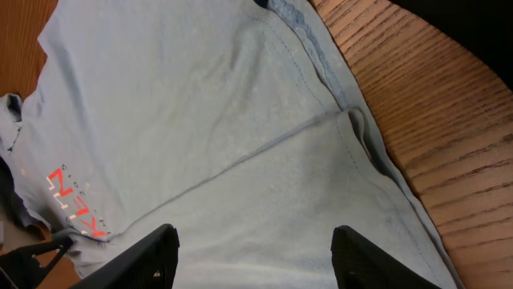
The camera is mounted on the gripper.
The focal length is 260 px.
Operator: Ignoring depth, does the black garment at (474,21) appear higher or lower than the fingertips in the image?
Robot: higher
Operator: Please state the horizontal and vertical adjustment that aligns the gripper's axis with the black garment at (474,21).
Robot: 9.5 cm to the right; 7.3 cm up
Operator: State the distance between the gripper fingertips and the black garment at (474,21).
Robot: 13.1 cm
